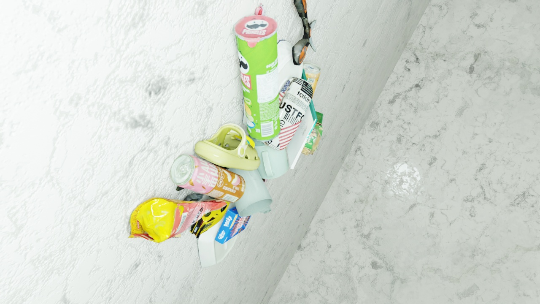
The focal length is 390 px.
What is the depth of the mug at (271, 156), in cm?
91.6
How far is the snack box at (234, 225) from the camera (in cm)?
99.0
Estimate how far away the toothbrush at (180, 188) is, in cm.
80.4
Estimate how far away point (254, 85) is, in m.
0.67
